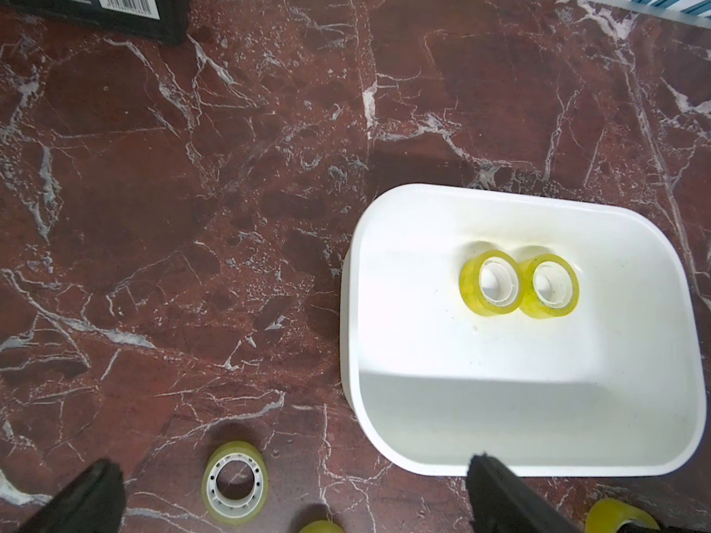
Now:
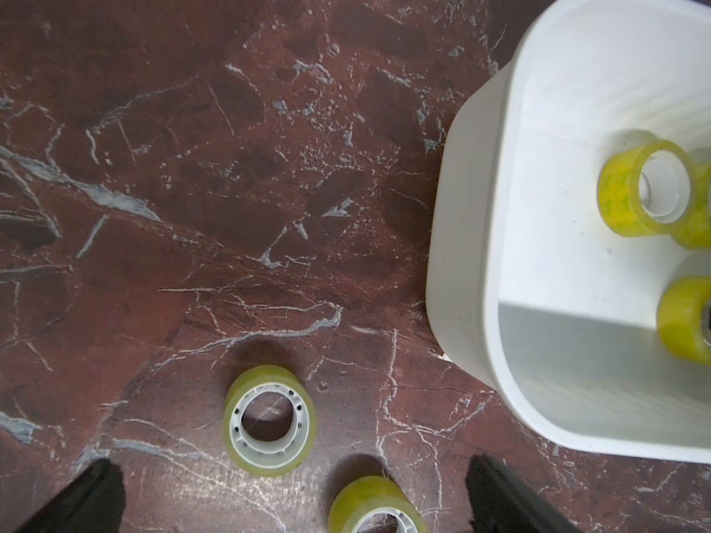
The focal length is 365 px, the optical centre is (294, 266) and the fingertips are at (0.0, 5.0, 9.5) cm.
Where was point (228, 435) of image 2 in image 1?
[206, 496]
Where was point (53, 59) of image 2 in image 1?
[85, 254]
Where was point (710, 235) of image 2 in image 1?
[541, 310]
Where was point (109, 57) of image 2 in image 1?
[120, 248]
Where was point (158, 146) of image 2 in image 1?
[152, 298]
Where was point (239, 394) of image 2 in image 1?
[212, 464]
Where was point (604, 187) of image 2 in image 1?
[462, 284]
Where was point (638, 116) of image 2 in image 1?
[475, 234]
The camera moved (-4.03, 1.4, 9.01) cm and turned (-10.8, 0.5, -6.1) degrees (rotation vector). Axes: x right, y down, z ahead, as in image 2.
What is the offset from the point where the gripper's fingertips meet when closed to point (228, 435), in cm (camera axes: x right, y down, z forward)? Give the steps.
In image 1: (206, 496)
Lens distortion: small
Without the rotation = (206, 496) rotated by (10.8, -0.5, 6.1) degrees = (192, 400)
Disparity in x = 192 - 228 = -36 px
Pixels from centre = 192 - 294 = -102 px
Depth = (focal length * move right - pixels from centre * move ahead) / disparity = (365 * (-4.03) - (-102) * 9.01) / (-36) = (-1470.95 - (-919.02)) / (-36) = -551.93 / (-36) = 15.3 cm
Right of the camera: about -2.8 cm
Down from the camera: about 6.6 cm
Offset = (right, down, depth) - fingertips = (-2.8, 6.6, 15.3) - (0.0, 5.0, 9.5) = (-2.8, 1.6, 5.8) cm
Is that point where the fingertips would close? no
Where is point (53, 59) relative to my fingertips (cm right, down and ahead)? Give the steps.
In image 1: (85, 254)
Lens distortion: small, but non-square pixels can throw off triangulation
Estimated depth: about 16.2 cm
Right of the camera: about -10.7 cm
Down from the camera: about -8.6 cm
Offset = (right, down, depth) - fingertips = (-10.7, -8.6, 16.2) - (0.0, 5.0, 9.5) = (-10.7, -13.6, 6.7) cm
Is that point where the fingertips would close? no
